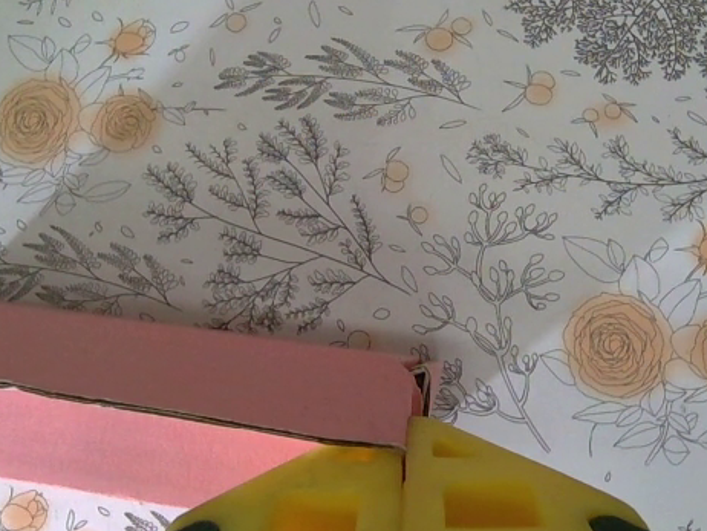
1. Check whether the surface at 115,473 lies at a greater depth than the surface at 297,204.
Nope.
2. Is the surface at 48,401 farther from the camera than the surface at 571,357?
Nope.
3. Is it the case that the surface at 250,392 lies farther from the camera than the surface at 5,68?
Nope.
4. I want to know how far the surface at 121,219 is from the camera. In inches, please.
Roughly 10.1 inches.
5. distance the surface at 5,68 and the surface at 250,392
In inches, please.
Roughly 10.0 inches.
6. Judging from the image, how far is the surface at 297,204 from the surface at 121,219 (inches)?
Roughly 3.0 inches.
